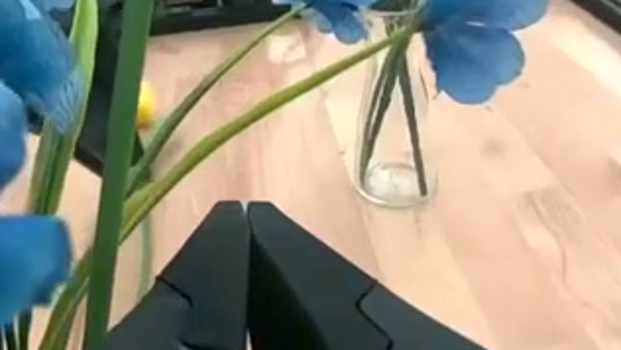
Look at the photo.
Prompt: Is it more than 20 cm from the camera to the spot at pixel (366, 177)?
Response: yes

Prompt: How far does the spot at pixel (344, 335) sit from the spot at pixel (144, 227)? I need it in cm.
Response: 40.6 cm

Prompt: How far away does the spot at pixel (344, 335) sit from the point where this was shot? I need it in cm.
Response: 6.5 cm

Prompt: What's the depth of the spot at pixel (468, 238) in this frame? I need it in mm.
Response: 436 mm

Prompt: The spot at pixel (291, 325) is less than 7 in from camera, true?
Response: yes

